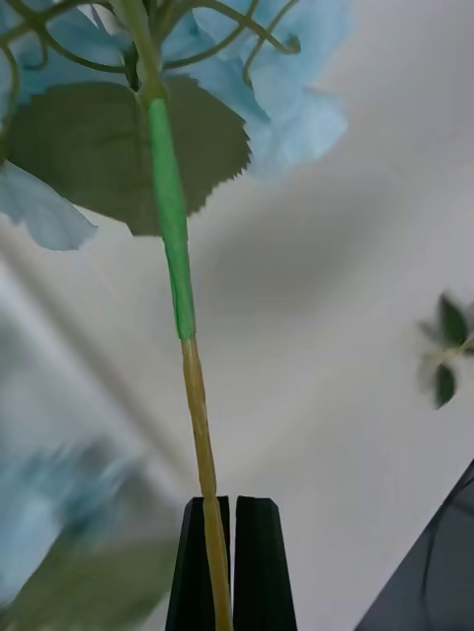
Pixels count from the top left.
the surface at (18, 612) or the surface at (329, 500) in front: The surface at (18, 612).
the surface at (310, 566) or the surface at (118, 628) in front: The surface at (118, 628).
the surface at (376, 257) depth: 387 mm.
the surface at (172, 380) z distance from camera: 332 mm.
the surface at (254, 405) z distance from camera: 348 mm.
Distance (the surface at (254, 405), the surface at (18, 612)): 233 mm.
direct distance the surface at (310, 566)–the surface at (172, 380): 215 mm.
